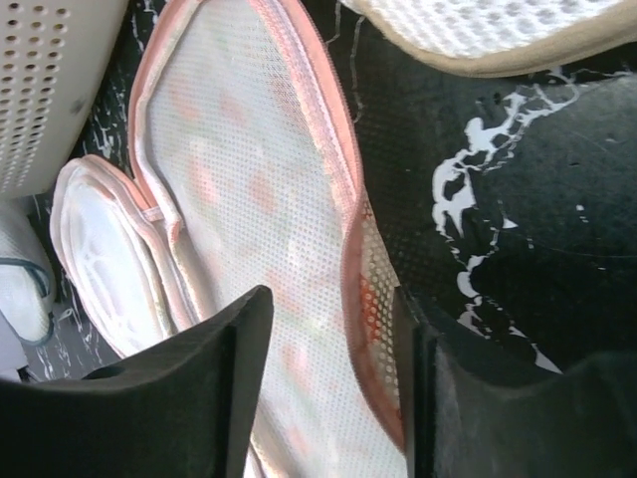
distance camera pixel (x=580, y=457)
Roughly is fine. approx. 0.04m
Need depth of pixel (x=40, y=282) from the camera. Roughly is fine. approx. 0.48m
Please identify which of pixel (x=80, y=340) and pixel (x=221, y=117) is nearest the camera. pixel (x=221, y=117)
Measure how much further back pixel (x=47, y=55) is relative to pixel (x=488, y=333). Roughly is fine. approx. 0.10m
